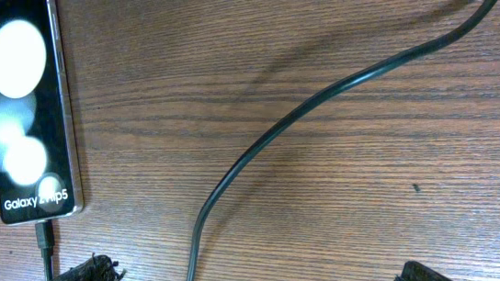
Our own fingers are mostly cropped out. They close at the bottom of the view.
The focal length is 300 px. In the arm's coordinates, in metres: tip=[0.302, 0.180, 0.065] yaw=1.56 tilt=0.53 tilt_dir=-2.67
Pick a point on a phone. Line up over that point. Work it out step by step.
Phone: at (17, 28)
Going straight down, the gripper lands at: (294, 231)
Offset right in the picture ≈ -0.202 m
Offset up in the picture ≈ 0.137 m
Picture right, in the arm's axes = (cos(yaw), sin(yaw)) = (cos(1.56), sin(1.56)) = (0.011, 1.000)
Picture up, in the arm's axes = (-sin(yaw), cos(yaw)) = (-1.000, 0.011)
Move = offset right × picture right + offset up × picture up = -0.202 × (0.011, 1.000) + 0.137 × (-1.000, 0.011) = (-0.139, -0.200) m
Target = tip + move = (0.302, 0.180) + (-0.139, -0.200) = (0.163, -0.020) m
Distance to move = √((-0.139)² + (-0.200)²) = 0.244 m
Already lined up (within 0.02 m)? 0.244 ≥ 0.02, so no
